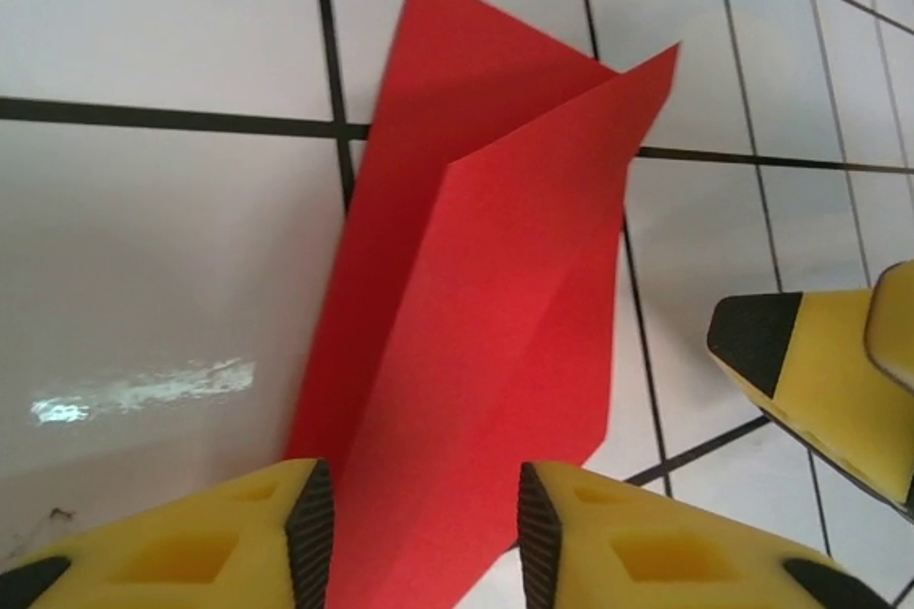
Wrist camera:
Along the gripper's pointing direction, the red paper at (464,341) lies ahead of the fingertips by 4.6 cm.
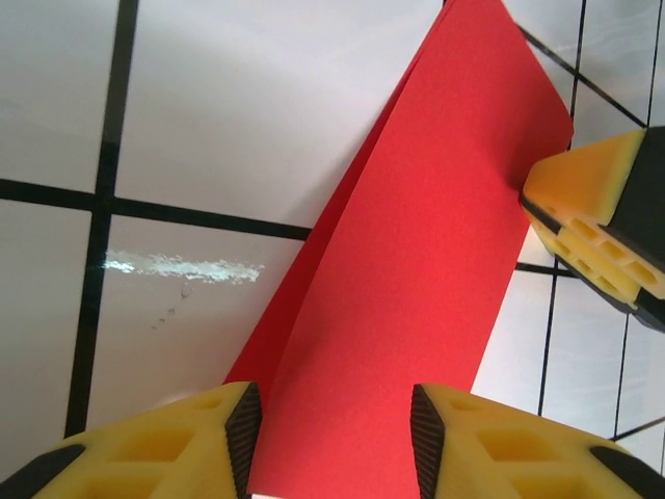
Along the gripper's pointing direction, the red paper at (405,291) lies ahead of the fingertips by 5.1 cm.
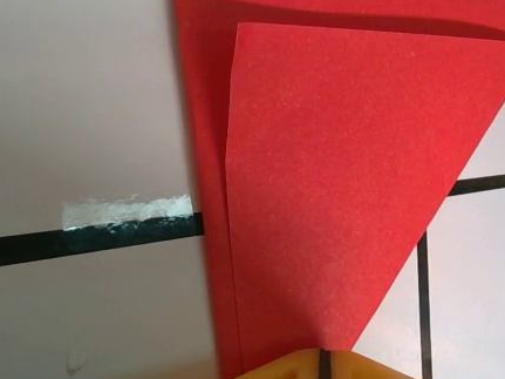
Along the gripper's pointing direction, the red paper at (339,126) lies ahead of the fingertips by 2.2 cm.
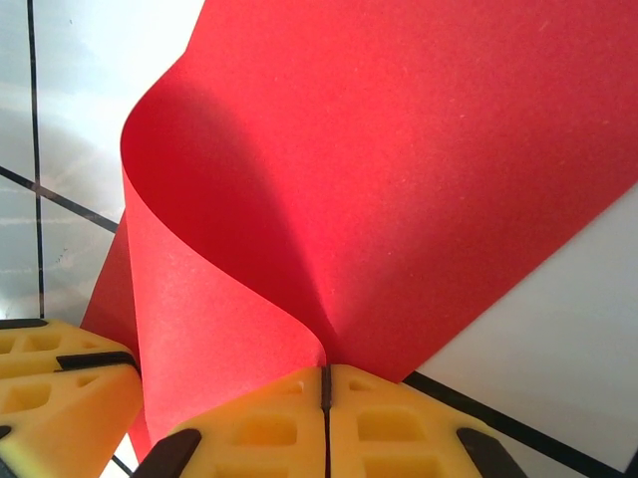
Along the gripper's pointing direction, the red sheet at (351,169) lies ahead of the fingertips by 1.1 cm.
